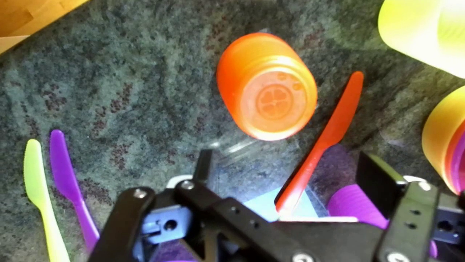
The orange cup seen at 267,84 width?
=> 5.5 cm
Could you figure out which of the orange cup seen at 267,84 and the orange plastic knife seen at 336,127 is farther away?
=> The orange plastic knife
